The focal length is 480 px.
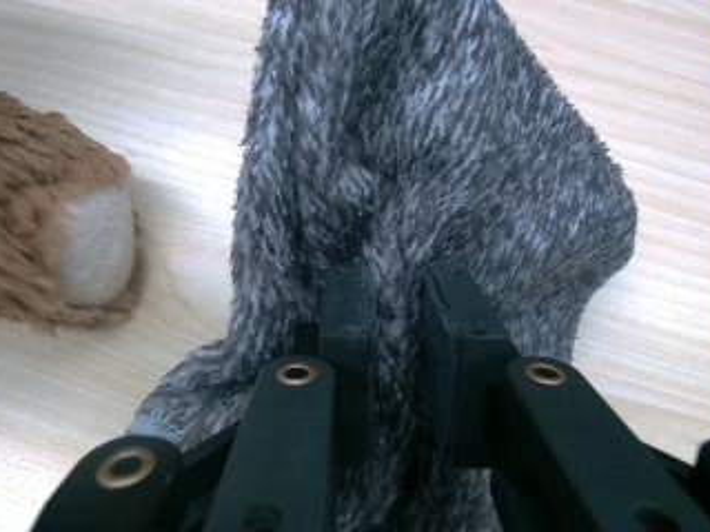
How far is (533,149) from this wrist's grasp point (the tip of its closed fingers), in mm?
60

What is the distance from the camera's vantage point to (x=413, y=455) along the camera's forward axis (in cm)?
9.4

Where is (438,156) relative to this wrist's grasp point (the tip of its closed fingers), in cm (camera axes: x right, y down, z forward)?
(1.1, -3.2, 0.1)

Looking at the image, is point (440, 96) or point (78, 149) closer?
point (440, 96)

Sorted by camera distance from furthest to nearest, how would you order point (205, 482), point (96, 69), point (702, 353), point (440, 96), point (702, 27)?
point (702, 27), point (96, 69), point (702, 353), point (440, 96), point (205, 482)

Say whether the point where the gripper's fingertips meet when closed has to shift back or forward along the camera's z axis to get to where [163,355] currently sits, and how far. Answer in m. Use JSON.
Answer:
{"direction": "forward", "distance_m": 0.058}

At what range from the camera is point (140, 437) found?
0.202 feet

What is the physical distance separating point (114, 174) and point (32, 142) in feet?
0.083

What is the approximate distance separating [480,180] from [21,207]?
133mm

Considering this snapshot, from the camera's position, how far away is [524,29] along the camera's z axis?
248mm

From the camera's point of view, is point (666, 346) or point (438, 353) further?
point (666, 346)

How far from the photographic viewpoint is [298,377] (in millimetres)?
73

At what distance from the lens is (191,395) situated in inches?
3.70

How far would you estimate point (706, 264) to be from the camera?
0.195 m

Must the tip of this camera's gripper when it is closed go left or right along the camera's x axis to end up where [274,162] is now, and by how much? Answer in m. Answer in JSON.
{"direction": "left", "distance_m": 0.024}

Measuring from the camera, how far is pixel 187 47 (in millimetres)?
232

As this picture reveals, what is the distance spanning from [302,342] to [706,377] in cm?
16.4

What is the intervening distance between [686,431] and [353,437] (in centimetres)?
14.9

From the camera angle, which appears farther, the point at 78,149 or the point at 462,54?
the point at 78,149

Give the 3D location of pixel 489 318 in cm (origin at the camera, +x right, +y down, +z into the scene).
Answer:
(2.2, 0.9, 8.1)

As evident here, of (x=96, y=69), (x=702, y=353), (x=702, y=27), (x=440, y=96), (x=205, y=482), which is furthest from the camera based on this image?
(x=702, y=27)

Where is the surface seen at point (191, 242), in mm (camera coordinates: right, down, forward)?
(-64, -9, 189)

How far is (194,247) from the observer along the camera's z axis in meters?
0.188

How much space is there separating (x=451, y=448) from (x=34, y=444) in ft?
0.480

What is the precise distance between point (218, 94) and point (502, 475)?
20.3 cm

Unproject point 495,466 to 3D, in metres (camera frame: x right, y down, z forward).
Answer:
(0.022, 0.032, 0.076)

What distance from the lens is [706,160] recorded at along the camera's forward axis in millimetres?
217
